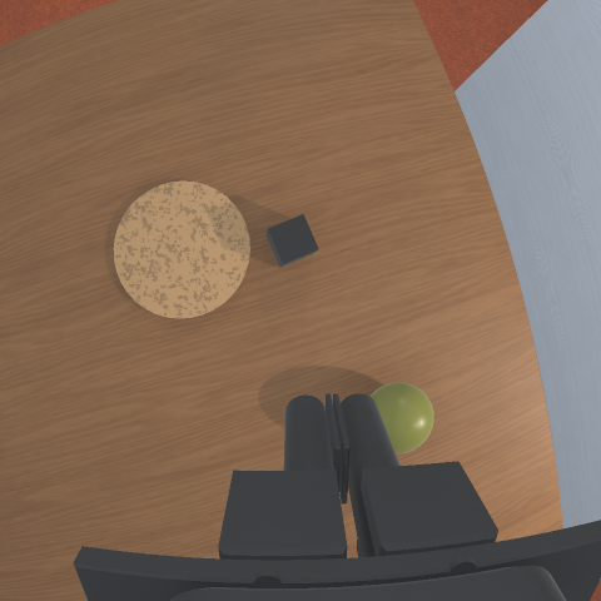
With respect to the gripper tips, the lateral displacement of the coaster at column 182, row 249 is 94 mm to the left.
In the wrist camera image, the vertical offset of the coaster from the gripper's pointing line is 32 mm up.
To land the fingertips on the cube, translate the gripper 12 mm to the left, 39 mm up and 189 mm forward.
Centering the tool tip on the ball calls for a sideways translation of 65 mm to the right.
The lateral offset of the surface at column 301, row 248 from the gripper fingertips is 6 mm to the left.
In the camera picture, the vertical way to aim at the surface at column 301, row 248 is up.
To face the surface at column 165, row 475 head-on, the hand should translate 111 mm to the left and 138 mm down.
I can touch the surface at column 58, row 492 with my fingertips by moving 205 mm to the left, 156 mm down and 149 mm forward.
